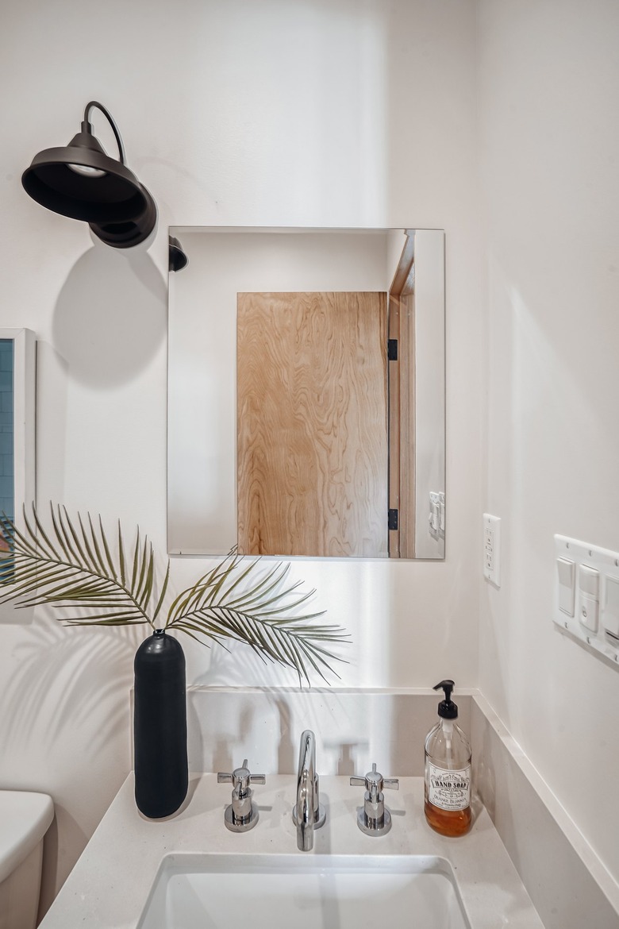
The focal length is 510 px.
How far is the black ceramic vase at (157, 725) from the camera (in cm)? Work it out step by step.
Edge pixels: (158, 632), (162, 819)
Physical size ≈ 30.9 cm
Size in the image = √((162 - 158)² + (819 - 632)²) = 187 px
Depth = focal length × physical size / size in the image = 510 × 30.9 / 187 = 84.3 cm
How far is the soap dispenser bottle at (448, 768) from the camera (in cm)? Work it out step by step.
Edge pixels: (448, 680), (448, 836)
Physical size ≈ 25.4 cm
Size in the image = 836 - 680 = 156 px
Depth = focal length × physical size / size in the image = 510 × 25.4 / 156 = 83.0 cm
